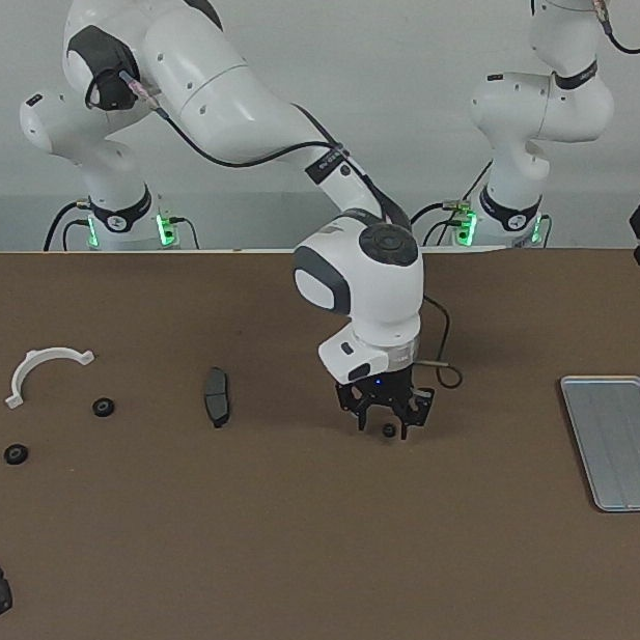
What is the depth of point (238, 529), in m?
0.910
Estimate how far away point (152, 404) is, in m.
1.034
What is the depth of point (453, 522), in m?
0.922
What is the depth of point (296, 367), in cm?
108.1
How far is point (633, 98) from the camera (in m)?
1.704
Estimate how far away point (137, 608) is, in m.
0.841
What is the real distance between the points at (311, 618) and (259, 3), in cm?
133.6
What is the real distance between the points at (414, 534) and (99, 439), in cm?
50.3
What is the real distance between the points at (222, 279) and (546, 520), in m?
0.703
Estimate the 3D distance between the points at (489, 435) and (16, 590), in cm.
72.0
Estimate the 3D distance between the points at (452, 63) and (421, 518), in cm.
121.4
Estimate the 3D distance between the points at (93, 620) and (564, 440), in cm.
73.3
